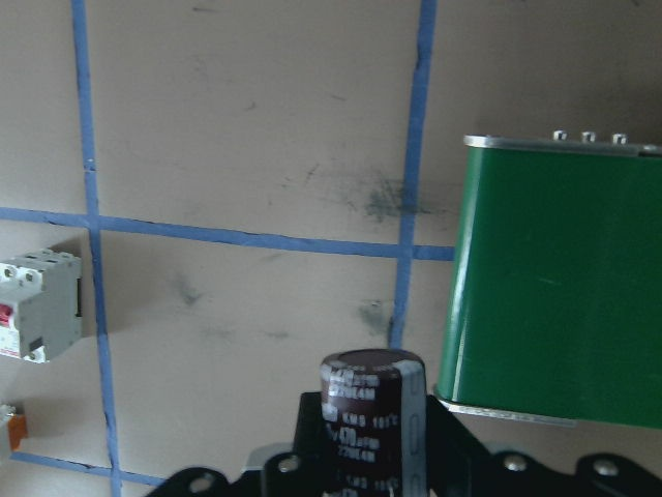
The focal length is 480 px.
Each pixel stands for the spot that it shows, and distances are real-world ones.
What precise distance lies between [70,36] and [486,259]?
323 mm

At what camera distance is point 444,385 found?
11.36 inches

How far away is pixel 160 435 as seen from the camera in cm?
42.0

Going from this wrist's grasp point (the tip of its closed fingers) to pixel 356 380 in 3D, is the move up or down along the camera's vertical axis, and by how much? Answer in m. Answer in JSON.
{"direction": "up", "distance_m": 0.021}

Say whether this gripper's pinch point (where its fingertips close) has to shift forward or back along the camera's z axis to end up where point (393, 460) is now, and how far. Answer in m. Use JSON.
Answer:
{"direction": "back", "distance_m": 0.028}

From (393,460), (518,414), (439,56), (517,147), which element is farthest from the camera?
(439,56)

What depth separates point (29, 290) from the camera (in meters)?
0.347

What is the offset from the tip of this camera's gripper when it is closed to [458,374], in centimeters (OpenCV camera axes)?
(6.1, 1.6, 12.1)

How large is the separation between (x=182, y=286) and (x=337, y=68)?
20.2 centimetres

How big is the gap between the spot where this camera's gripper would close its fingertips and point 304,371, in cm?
22.6

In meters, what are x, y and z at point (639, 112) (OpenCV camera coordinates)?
(0.188, -0.084, 0.294)

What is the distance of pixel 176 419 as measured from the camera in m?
0.413

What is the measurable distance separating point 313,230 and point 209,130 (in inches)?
4.04

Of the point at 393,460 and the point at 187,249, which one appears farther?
the point at 187,249

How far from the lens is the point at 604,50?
28.9 cm

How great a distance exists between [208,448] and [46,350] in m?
0.155

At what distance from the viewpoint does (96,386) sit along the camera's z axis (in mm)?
417

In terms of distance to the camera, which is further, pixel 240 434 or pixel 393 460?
pixel 240 434

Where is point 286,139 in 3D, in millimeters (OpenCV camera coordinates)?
(-35, -76, 334)

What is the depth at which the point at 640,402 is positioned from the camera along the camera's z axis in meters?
0.271

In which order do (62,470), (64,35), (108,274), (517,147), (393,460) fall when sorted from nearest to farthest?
(393,460), (517,147), (64,35), (108,274), (62,470)

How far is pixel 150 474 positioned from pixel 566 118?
44.6 centimetres

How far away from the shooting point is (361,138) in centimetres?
32.5

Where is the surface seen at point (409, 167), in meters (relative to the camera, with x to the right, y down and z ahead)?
(0.050, -0.055, 0.325)

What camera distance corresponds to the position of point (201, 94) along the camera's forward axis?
1.100ft

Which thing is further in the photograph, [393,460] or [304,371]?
[304,371]

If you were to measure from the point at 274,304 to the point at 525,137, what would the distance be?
0.702 ft
